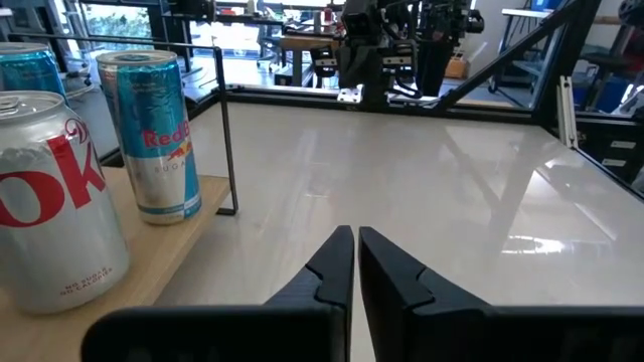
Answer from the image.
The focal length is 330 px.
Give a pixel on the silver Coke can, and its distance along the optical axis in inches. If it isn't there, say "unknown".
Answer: x=50, y=196, 6.5 inches
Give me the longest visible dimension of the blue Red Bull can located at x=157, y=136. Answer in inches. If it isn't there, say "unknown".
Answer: 5.5 inches
